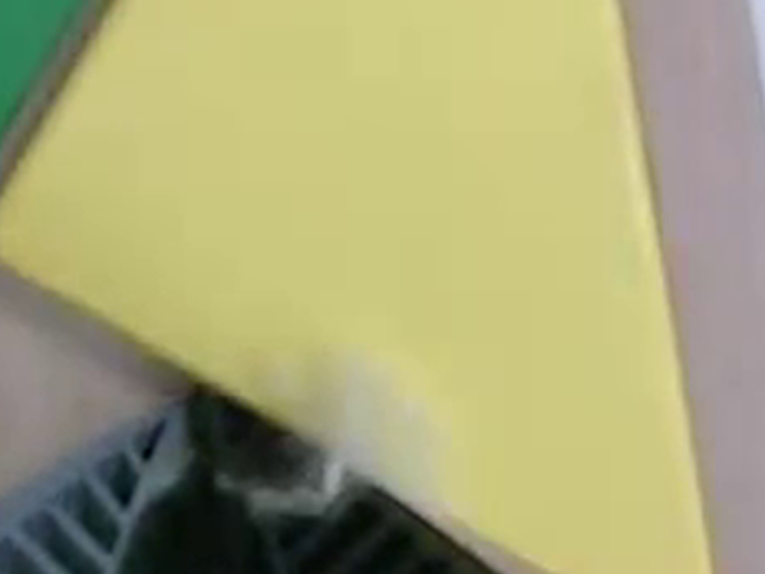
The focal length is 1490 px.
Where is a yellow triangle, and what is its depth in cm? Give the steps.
Location: (334, 166)
Opposite edges: (45, 122), (621, 28)
Size in pixels = √((621 - 45)² + (122 - 28)²) = 584 px
Actual size ≈ 4.3 cm
Depth = focal length · actual size / size in pixels = 1490 · 4.3 / 584 = 11.0 cm
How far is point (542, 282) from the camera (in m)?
0.11
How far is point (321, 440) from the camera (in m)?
0.12
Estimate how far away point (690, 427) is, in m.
0.12
